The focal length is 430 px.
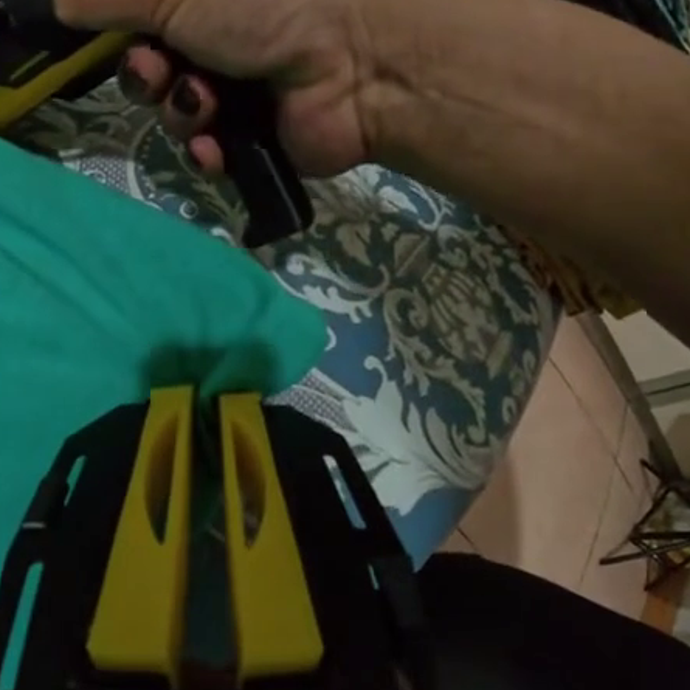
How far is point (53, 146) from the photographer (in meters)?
0.197

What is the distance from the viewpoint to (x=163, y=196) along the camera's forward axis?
0.221 metres

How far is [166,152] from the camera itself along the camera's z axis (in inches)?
9.30

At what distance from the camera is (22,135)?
187 millimetres

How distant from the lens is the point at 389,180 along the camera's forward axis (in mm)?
345

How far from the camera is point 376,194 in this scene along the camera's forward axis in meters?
0.324

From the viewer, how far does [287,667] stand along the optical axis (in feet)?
0.183

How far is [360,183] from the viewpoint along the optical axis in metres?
0.320
